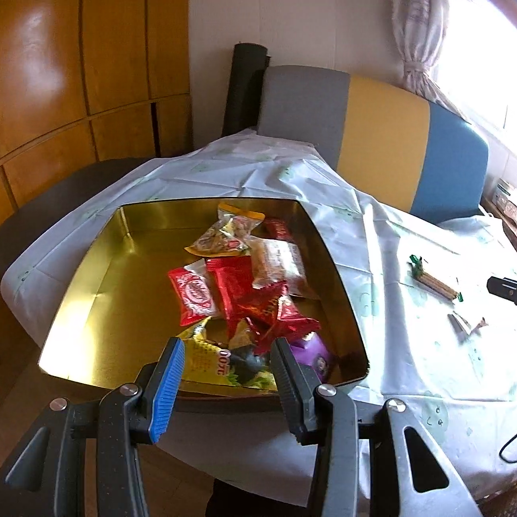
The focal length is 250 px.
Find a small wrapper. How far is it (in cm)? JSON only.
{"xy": [189, 280], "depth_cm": 27.1}
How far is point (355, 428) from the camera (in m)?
0.053
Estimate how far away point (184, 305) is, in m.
0.244
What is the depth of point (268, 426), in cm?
17.5
